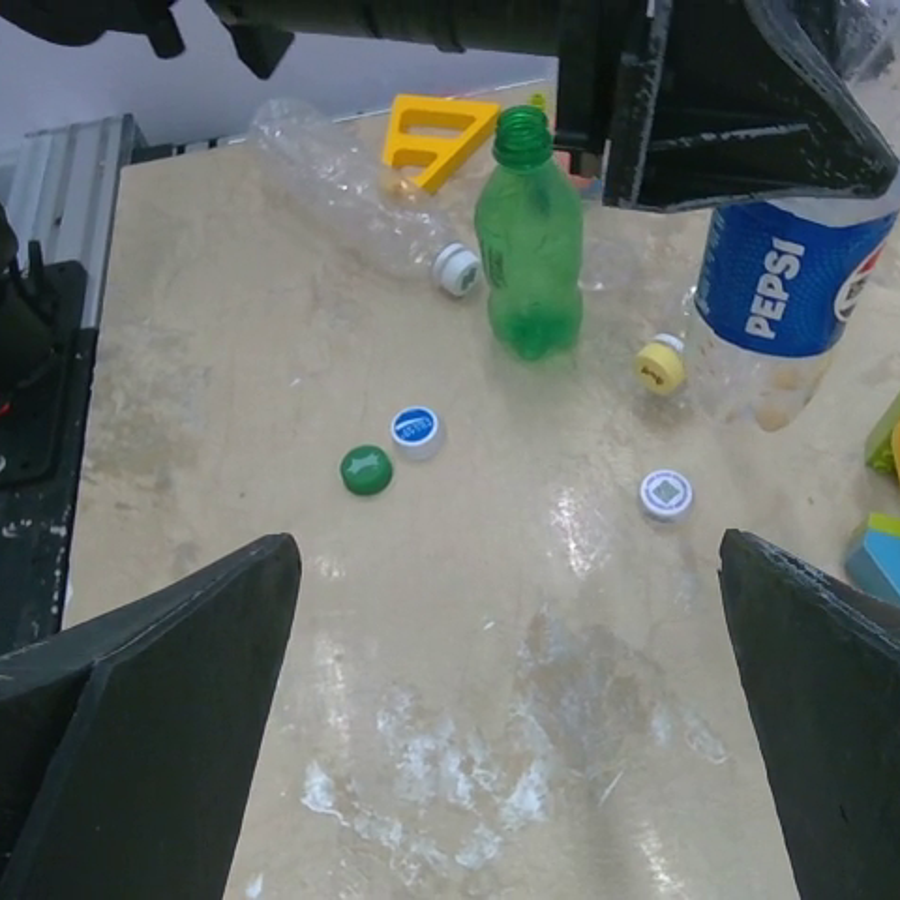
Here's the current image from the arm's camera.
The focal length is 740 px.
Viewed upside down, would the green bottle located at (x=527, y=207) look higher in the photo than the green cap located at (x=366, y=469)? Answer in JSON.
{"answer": "no"}

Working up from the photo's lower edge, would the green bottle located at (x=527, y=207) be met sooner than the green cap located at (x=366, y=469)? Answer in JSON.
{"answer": "no"}

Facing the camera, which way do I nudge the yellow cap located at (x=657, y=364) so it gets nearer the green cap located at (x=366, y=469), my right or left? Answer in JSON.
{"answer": "right"}

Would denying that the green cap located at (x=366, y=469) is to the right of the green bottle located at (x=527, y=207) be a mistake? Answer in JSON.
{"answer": "no"}

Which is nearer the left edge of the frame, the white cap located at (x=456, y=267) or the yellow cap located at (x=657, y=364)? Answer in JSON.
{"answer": "the white cap"}

